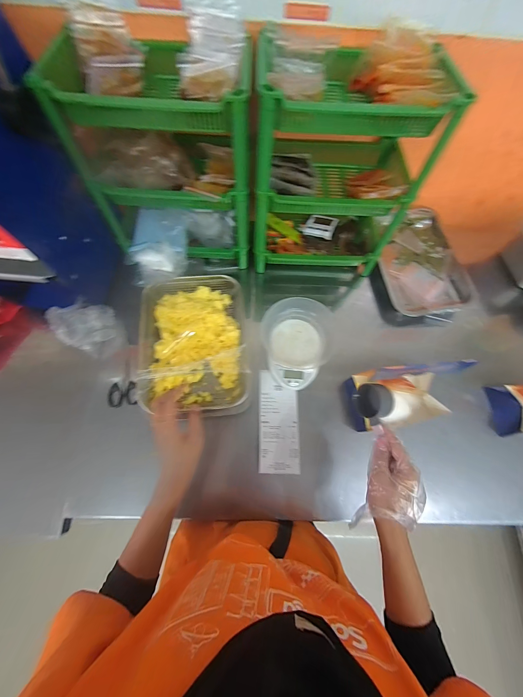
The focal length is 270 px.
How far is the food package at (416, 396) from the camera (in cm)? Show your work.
Edges: (339, 388), (476, 363)
Real span: about 25.5 cm
Span in the image = sqrt((476 - 339)^2 + (388 - 363)^2) = 139 px
Depth = focal length * real span / span in the image = 270 * 25.5 / 139 = 49.5 cm
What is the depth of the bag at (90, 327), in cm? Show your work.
Edges: (48, 310), (126, 345)
Real span: about 18.4 cm
Span in the image = sqrt((126 - 48)^2 + (345 - 310)^2) = 85 px
Depth = focal length * real span / span in the image = 270 * 18.4 / 85 = 58.4 cm
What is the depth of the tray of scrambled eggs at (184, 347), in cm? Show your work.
Edges: (211, 275), (212, 415)
Real span: about 29.4 cm
Span in the image = sqrt((212 - 211)^2 + (415 - 275)^2) = 140 px
Depth = focal length * real span / span in the image = 270 * 29.4 / 140 = 56.7 cm
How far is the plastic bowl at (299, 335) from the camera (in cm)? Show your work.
Edges: (296, 297), (296, 372)
Real span: about 16.1 cm
Span in the image = 372 - 297 = 75 px
Depth = focal length * real span / span in the image = 270 * 16.1 / 75 = 58.0 cm
